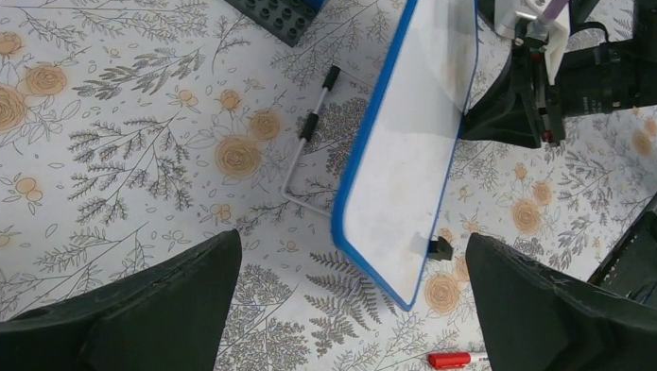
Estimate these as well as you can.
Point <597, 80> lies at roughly 31.2 cm from the camera.
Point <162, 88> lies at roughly 37.0 cm from the camera.
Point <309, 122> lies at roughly 39.7 cm from the camera.
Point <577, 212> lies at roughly 47.9 cm from the camera.
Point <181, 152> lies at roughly 36.0 cm from the camera.
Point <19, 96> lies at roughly 33.5 cm from the camera.
